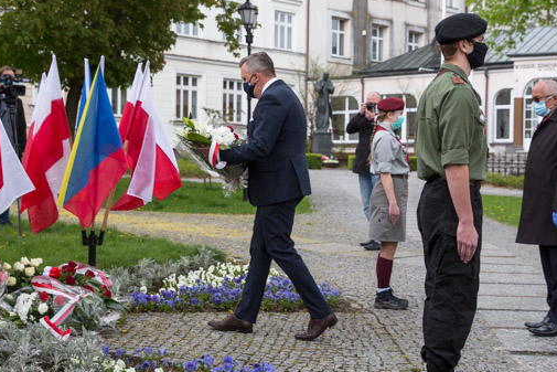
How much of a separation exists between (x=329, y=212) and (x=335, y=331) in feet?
32.8

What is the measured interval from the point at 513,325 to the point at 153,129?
11.4 feet

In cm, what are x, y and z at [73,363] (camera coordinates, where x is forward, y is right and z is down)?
(478, -116, 101)

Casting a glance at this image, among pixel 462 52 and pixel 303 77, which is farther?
pixel 303 77

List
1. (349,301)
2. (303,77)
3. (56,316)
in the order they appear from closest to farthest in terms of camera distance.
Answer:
(56,316) < (349,301) < (303,77)

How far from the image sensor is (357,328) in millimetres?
6627

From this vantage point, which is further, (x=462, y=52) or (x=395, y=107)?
(x=395, y=107)

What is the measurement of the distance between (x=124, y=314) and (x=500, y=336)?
301 centimetres

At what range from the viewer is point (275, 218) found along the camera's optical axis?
608cm

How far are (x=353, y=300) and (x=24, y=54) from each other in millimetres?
15260

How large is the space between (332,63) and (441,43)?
43.4 meters

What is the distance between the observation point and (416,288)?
27.8ft

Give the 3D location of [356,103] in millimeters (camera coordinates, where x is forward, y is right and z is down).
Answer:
(47232, 4442, -4692)

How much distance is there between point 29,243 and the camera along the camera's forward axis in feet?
31.8

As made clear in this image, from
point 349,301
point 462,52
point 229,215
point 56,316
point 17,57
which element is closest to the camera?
point 462,52

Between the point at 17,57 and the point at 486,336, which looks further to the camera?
the point at 17,57

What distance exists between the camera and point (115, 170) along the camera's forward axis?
22.5 ft

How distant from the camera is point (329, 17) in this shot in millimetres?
47740

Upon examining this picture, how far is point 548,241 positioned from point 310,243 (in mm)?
5509

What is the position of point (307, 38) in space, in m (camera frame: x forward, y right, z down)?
(46.47, 1.60, -8.25)

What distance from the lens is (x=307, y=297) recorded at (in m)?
6.12

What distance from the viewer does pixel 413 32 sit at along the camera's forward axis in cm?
5335

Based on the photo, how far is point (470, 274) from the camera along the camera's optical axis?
175 inches
